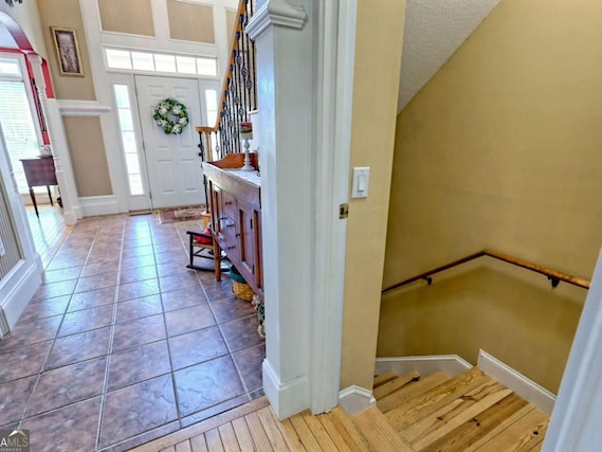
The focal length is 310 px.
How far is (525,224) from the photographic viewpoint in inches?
69.6

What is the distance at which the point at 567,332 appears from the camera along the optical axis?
65.2 inches

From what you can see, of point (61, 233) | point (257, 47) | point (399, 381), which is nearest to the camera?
point (257, 47)

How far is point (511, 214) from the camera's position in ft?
5.98

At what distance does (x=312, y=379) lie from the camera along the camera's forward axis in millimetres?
1381

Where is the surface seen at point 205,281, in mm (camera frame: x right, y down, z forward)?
(-853, 493, 2750)

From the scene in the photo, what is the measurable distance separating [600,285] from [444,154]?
6.27 ft

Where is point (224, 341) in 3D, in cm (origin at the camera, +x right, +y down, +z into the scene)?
(-49, 74, 197)

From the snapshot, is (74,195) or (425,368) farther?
(74,195)

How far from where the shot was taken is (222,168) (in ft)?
7.65

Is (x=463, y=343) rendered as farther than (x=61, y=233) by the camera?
No

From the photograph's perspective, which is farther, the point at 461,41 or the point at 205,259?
the point at 205,259

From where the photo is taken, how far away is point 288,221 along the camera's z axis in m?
1.18

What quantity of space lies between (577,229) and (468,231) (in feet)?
1.96

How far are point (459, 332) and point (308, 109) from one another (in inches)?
78.4

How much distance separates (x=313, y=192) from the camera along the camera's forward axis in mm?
1179

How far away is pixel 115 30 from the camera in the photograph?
4.31m

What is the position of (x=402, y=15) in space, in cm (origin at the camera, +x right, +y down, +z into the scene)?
(37, -76, 112)

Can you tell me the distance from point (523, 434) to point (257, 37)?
2.23 metres

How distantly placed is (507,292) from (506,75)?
1.28m

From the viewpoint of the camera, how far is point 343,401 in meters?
1.47

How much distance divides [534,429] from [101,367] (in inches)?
93.5

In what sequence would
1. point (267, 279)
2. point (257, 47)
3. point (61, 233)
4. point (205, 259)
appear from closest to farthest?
point (257, 47) < point (267, 279) < point (205, 259) < point (61, 233)
